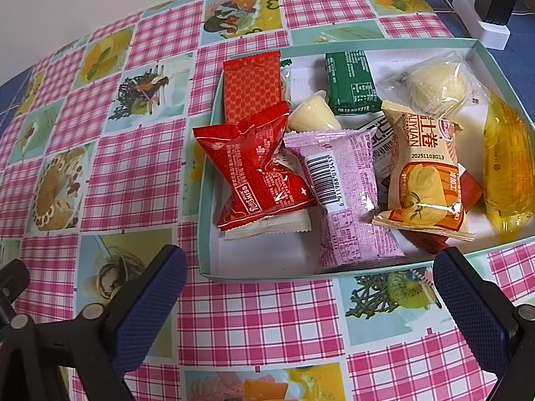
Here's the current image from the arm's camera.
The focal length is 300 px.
To place the black charger at (x=495, y=5) at the green packet at (x=350, y=83), which direction across the image would it travel, left or right?
=> Left
To get to the black charger at (x=495, y=5), which way along the depth axis does the yellow packet at (x=507, y=157) move, closer to the camera or farther from it?
=> Farther
In image coordinates, is the orange-yellow packet at (x=426, y=177) located right or left of the pink packet at (x=344, y=192)?
=> Right
The orange-yellow packet at (x=426, y=177) is the target. Does the black charger at (x=495, y=5) need to go farther from the camera or closer to it to reach it? Answer with one word.
=> Closer
